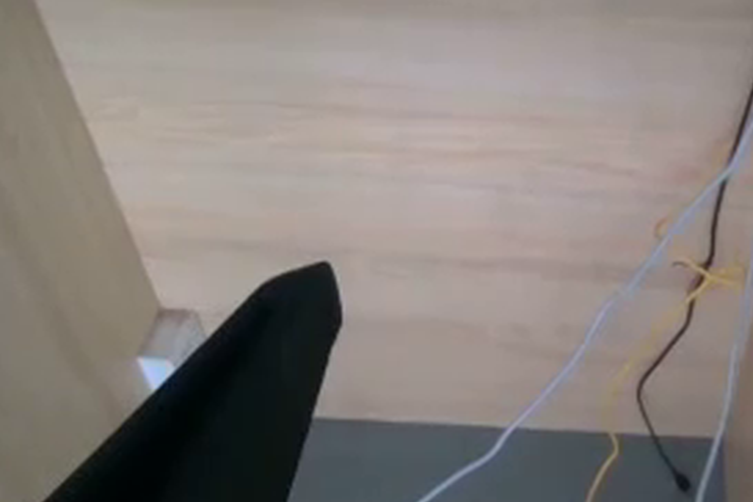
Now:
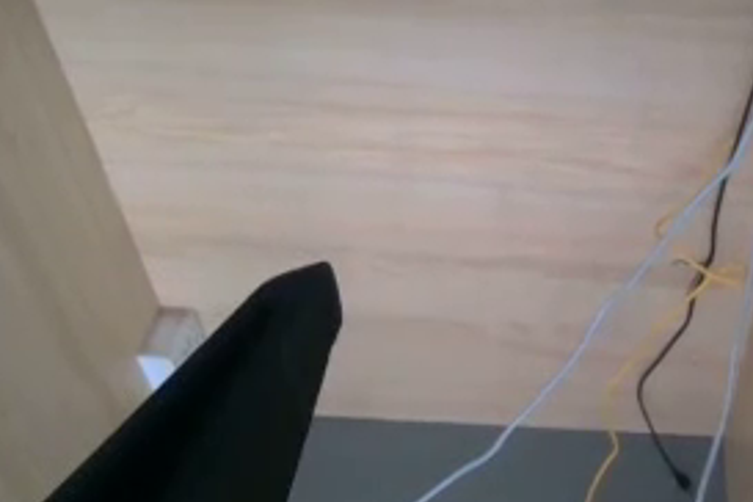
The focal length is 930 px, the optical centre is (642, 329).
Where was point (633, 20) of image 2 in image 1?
[632, 22]
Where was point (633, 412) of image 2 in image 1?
[632, 413]
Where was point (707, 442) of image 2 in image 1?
[707, 444]
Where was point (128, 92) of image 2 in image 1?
[129, 94]
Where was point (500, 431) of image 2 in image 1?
[499, 433]
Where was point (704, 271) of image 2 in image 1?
[704, 272]
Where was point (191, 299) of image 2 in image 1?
[192, 300]
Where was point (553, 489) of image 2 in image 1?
[552, 491]
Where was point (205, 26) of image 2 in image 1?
[206, 28]
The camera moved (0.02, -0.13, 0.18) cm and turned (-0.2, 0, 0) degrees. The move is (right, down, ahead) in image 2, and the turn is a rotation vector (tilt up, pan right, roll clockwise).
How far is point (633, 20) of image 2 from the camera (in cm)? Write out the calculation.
Same point in image 1: (632, 22)
Lens distortion: small
With the camera's turn undone = (632, 22) rotated by (0.2, 0, 0) degrees = (632, 18)
Parallax in y = 18 - 20 = -2 px, too small to triangulate
Estimated depth ≈ 87.6 cm
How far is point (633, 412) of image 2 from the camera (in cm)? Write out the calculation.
Same point in image 1: (632, 413)
Lens distortion: small
With the camera's turn undone = (632, 413) rotated by (0.2, 0, 0) degrees = (632, 410)
Parallax in y = 410 - 412 = -2 px, too small to triangulate
Estimated depth ≈ 129.2 cm
